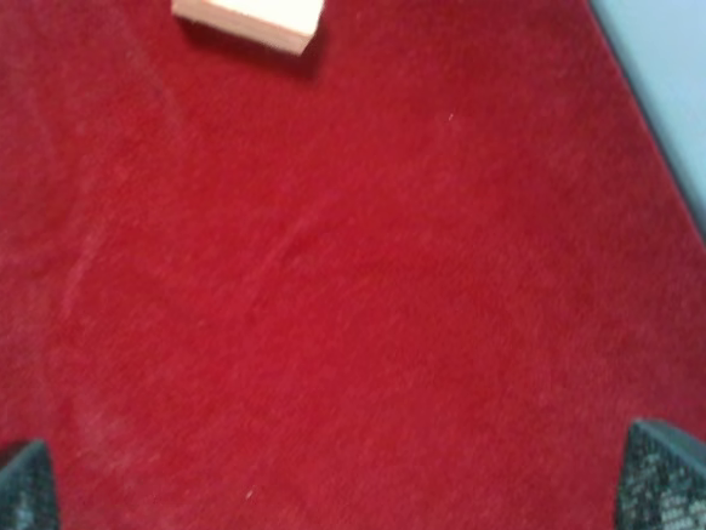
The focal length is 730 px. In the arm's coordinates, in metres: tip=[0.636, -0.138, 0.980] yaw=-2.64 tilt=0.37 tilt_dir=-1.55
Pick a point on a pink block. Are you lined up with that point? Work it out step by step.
Pink block: pixel (248, 18)
Where the gripper would land: (236, 325)
Gap right in the image ≈ 0.006 m
Gap up in the image ≈ 0.145 m
Image right, in the arm's axes = (cos(yaw), sin(yaw)) = (cos(-2.64), sin(-2.64)) = (-0.877, -0.481)
Image up, in the arm's axes = (-sin(yaw), cos(yaw)) = (0.481, -0.877)
Move = gap right × image right + gap up × image up = 0.006 × (-0.877, -0.481) + 0.145 × (0.481, -0.877) = (0.064, -0.130) m
Goal = tip + move = (0.636, -0.138) + (0.064, -0.130) = (0.700, -0.268) m
Distance to move = √(0.064² + (-0.130)²) = 0.145 m
Lined up (within 0.02 m)? 0.145 ≥ 0.02, so no
